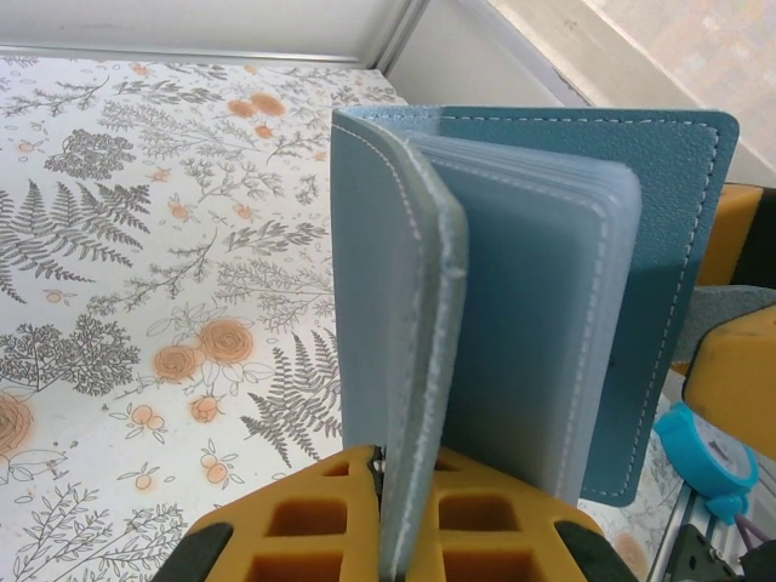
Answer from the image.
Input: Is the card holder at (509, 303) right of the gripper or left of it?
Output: Right.
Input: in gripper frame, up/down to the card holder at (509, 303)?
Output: Up 3.7 cm.
